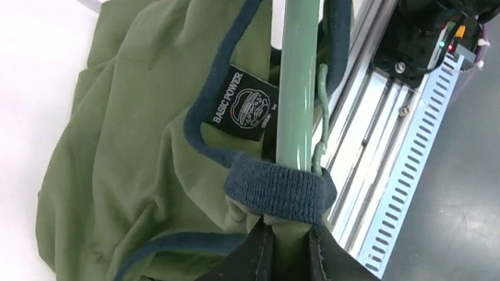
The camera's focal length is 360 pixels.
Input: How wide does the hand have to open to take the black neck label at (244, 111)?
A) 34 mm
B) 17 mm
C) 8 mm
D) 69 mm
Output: A
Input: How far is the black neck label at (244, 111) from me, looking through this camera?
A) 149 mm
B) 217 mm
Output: B
